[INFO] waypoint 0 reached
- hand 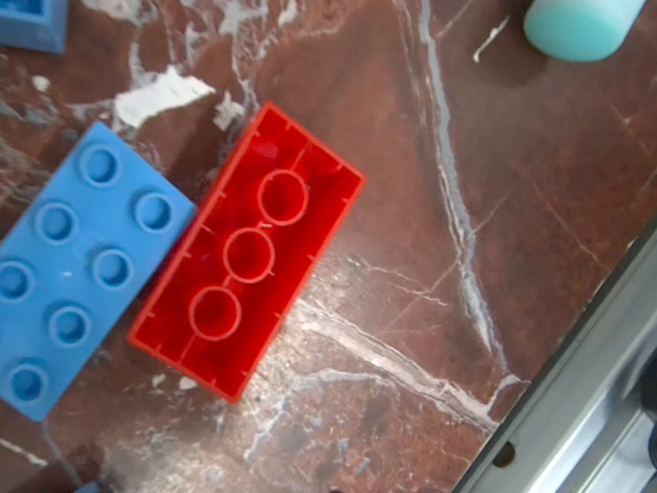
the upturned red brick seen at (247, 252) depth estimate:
0.115 meters
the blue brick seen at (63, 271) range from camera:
0.096 meters
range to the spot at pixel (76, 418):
0.115 meters
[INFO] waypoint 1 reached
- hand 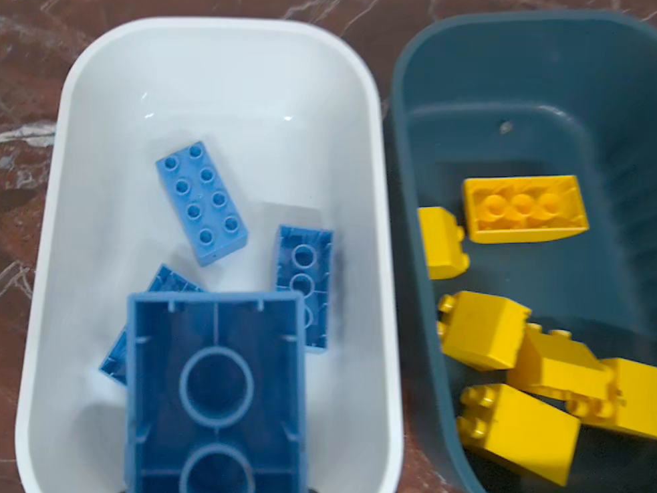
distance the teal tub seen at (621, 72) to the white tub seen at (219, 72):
0.231 meters
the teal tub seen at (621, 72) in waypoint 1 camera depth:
0.310 meters
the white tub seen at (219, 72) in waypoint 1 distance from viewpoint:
0.265 meters
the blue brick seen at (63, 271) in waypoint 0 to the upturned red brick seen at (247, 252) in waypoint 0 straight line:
0.046 meters
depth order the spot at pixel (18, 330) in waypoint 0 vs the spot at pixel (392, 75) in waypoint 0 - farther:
the spot at pixel (392, 75) in waypoint 0
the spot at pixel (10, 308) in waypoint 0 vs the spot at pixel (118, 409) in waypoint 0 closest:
the spot at pixel (10, 308) in waypoint 0
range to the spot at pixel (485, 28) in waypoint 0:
0.159 meters
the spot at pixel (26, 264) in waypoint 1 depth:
0.240 meters
